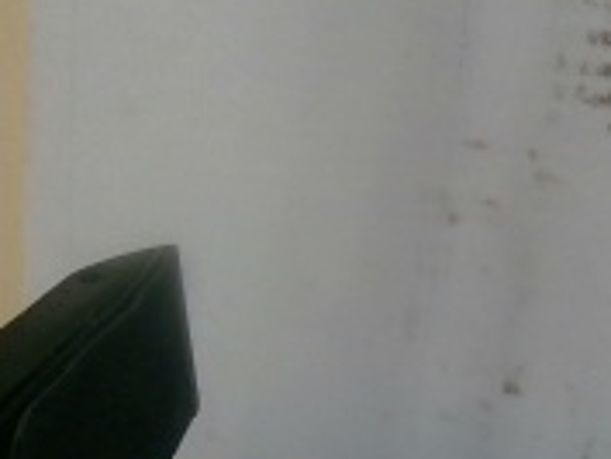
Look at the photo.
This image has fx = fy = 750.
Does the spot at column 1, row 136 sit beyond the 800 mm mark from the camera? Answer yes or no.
no

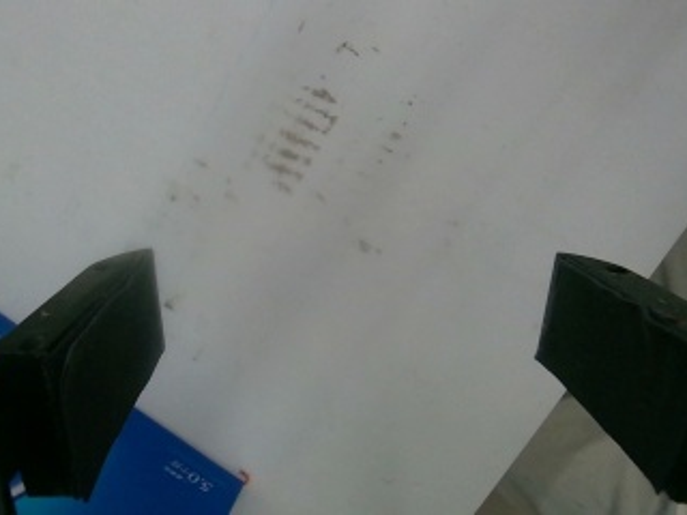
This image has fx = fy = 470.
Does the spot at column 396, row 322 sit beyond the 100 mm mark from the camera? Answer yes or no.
yes

